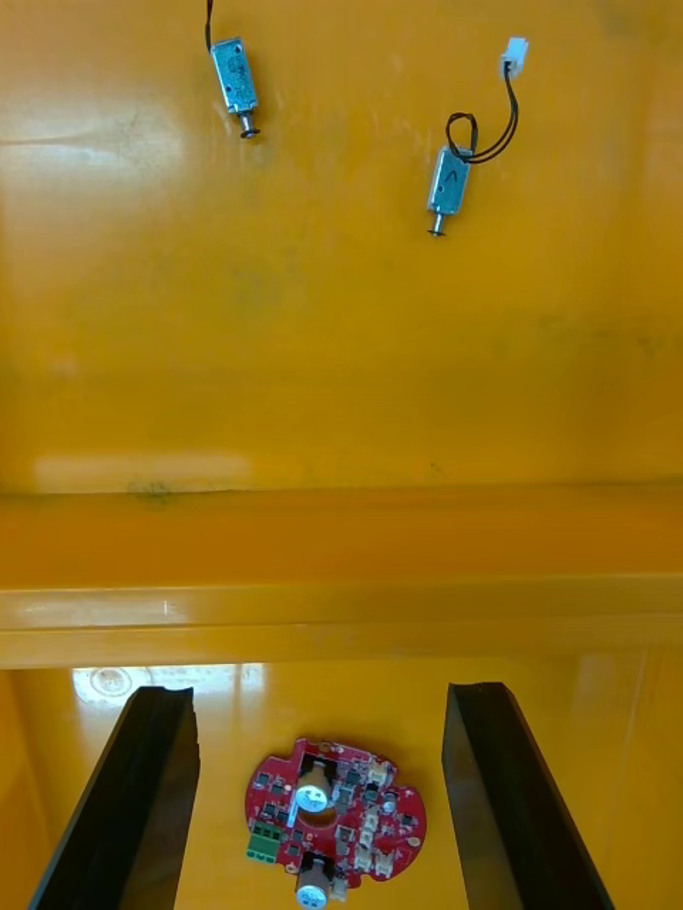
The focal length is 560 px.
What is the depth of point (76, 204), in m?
0.198
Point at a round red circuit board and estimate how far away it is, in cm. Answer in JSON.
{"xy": [335, 825], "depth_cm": 27.9}
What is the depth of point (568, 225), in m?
0.205
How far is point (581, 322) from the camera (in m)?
0.216
